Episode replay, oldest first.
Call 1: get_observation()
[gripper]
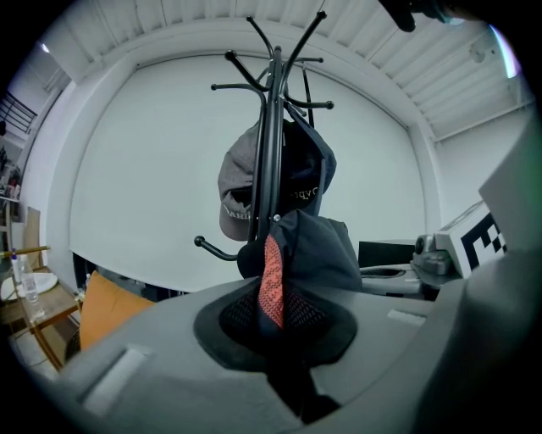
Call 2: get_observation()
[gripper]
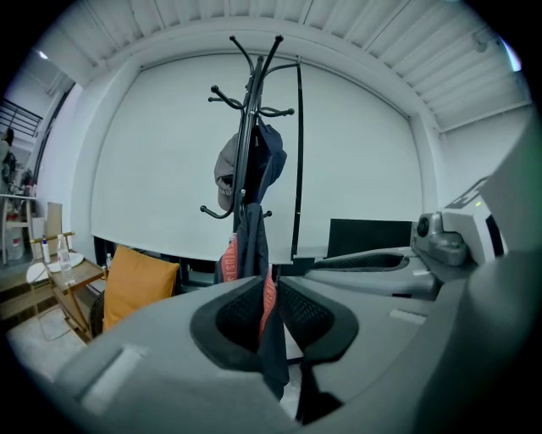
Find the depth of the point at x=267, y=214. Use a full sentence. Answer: The distance between the lens and the point at x=267, y=214 is 17.1 inches.
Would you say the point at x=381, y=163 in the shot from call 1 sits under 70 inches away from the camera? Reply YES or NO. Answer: YES
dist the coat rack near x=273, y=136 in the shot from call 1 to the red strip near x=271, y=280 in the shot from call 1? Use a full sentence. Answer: The distance separating the coat rack near x=273, y=136 in the shot from call 1 and the red strip near x=271, y=280 in the shot from call 1 is roughly 8.5 inches.
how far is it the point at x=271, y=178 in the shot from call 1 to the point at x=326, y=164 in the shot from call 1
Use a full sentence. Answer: Between the point at x=271, y=178 in the shot from call 1 and the point at x=326, y=164 in the shot from call 1, the distance is 3.5 inches.
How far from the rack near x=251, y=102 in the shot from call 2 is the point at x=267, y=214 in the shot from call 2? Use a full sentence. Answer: Measured in 3D, the distance from the point at x=267, y=214 in the shot from call 2 to the rack near x=251, y=102 in the shot from call 2 is 14.5 inches.
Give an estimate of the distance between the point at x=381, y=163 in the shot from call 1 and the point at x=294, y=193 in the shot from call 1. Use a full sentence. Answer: The distance separating the point at x=381, y=163 in the shot from call 1 and the point at x=294, y=193 in the shot from call 1 is roughly 42.8 inches.
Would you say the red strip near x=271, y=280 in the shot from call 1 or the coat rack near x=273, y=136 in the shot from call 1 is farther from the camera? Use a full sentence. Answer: Comparing how far the red strip near x=271, y=280 in the shot from call 1 and the coat rack near x=273, y=136 in the shot from call 1 are from the camera, the farther is the coat rack.
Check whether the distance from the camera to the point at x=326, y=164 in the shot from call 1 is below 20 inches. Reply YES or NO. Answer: YES
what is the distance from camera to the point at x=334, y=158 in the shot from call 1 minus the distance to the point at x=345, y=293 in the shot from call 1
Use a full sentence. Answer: Behind the point at x=345, y=293 in the shot from call 1, at a greater camera distance, sits the point at x=334, y=158 in the shot from call 1, by 5.2 inches.
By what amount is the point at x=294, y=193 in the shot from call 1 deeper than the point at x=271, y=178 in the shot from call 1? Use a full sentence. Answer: From the camera, the point at x=294, y=193 in the shot from call 1 is more distant than the point at x=271, y=178 in the shot from call 1 by 2.6 inches.
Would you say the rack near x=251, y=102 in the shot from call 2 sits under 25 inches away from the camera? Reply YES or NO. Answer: YES
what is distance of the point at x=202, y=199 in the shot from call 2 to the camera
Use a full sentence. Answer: The point at x=202, y=199 in the shot from call 2 has a depth from the camera of 26.6 inches.
